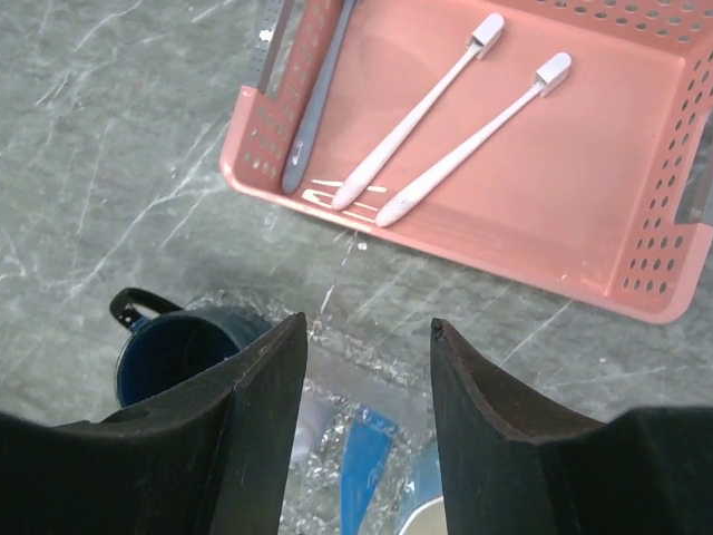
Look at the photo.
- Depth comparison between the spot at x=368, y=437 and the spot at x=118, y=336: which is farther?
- the spot at x=118, y=336
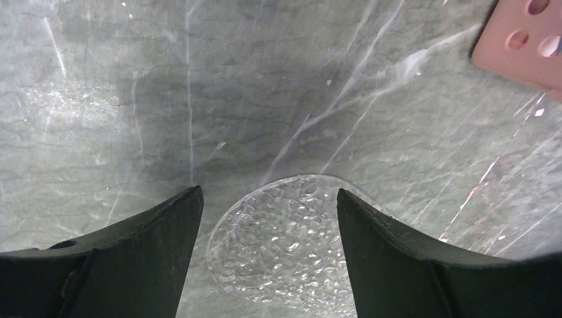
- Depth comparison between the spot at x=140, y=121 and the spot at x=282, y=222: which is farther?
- the spot at x=282, y=222
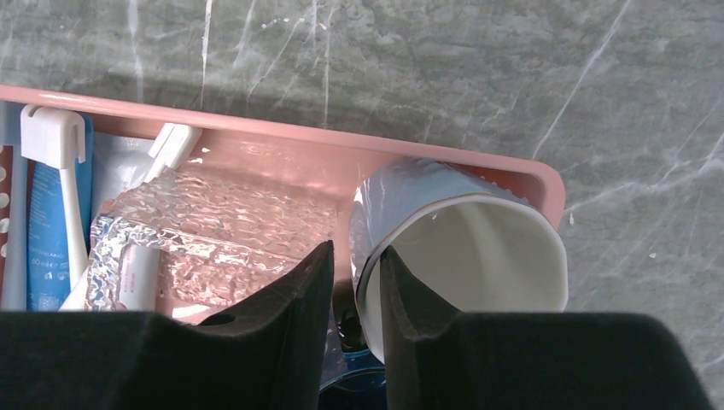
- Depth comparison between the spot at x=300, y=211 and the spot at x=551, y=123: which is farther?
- the spot at x=551, y=123
